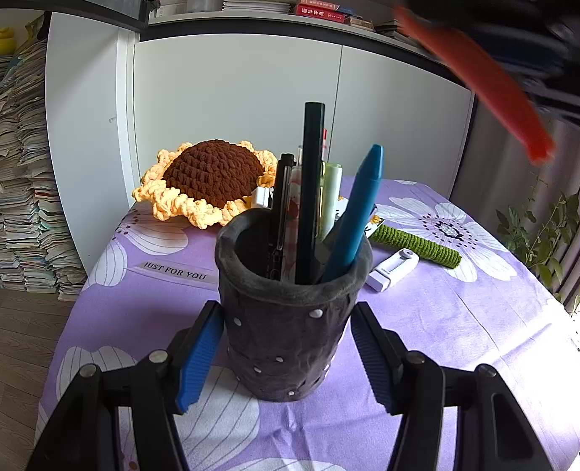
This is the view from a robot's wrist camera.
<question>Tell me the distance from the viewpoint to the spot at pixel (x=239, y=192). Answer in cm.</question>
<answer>29</answer>
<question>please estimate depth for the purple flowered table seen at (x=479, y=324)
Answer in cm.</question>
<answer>19</answer>
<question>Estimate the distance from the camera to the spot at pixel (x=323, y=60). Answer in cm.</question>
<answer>54</answer>
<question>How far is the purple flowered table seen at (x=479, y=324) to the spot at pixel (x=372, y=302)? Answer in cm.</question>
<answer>12</answer>
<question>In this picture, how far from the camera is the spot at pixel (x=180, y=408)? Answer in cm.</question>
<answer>6</answer>
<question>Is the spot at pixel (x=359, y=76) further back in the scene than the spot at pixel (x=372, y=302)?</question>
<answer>Yes</answer>
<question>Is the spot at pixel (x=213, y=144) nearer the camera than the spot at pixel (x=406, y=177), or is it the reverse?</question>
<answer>spot at pixel (x=213, y=144)</answer>
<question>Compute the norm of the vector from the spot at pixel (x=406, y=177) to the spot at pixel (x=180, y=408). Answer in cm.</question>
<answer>88</answer>
